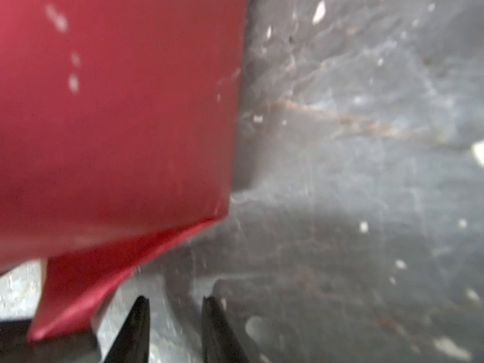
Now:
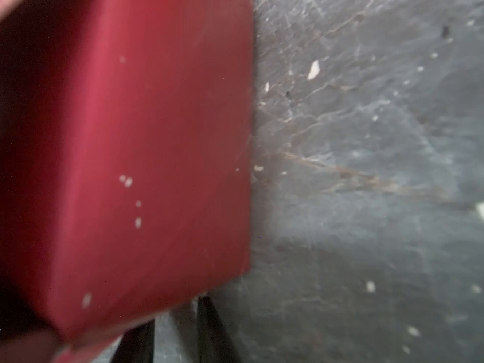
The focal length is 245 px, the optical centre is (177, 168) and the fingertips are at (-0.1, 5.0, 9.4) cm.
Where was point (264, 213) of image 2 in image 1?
[262, 163]
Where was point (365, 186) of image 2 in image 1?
[365, 131]
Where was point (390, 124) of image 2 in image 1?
[395, 68]
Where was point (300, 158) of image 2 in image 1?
[301, 106]
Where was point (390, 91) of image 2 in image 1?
[398, 32]
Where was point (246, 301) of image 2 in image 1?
[243, 248]
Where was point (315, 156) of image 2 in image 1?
[316, 103]
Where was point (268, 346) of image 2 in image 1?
[264, 285]
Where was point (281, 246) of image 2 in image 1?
[278, 194]
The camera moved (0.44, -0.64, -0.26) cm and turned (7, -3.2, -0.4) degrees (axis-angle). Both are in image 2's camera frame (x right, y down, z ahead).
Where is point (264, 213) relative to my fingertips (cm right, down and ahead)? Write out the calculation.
Match in image 1: (262, 163)
Lens distortion: small, but non-square pixels can throw off triangulation
Estimated depth ~ 9.3 cm
Right of the camera = (x - centre x) * depth / focal length = (264 - 177) * 9.3 / 245 = 3.3 cm
Down from the camera = (y - centre y) * depth / focal length = (213 - 168) * 9.3 / 245 = 1.7 cm
From the fingertips = (right, down, depth) - fingertips = (3.3, 1.7, 9.3) - (-0.1, 5.0, 9.4) = (3.4, -3.3, -0.1) cm
Between the fingers? no
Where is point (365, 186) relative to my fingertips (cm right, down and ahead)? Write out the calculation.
Match in image 1: (365, 131)
Lens distortion: small, but non-square pixels can throw off triangulation
Estimated depth ~ 7.7 cm
Right of the camera = (x - centre x) * depth / focal length = (365 - 177) * 7.7 / 245 = 5.9 cm
Down from the camera = (y - centre y) * depth / focal length = (186 - 168) * 7.7 / 245 = 0.6 cm
From the fingertips = (right, down, depth) - fingertips = (5.9, 0.6, 7.7) - (-0.1, 5.0, 9.4) = (6.0, -4.4, -1.7) cm
Between the fingers? no
